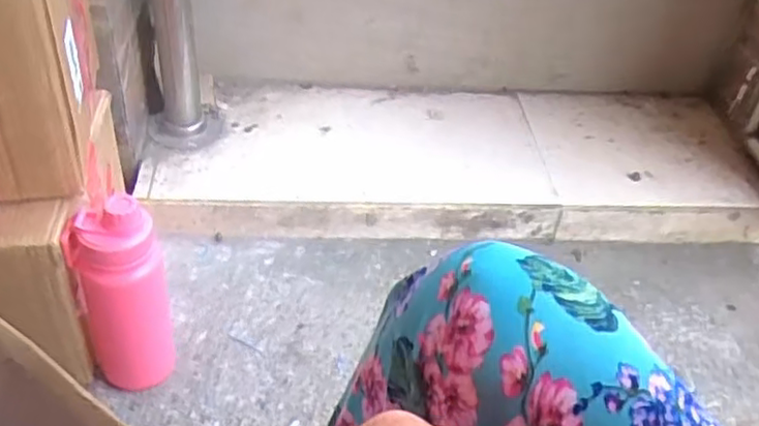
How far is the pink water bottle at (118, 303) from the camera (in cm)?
72.5
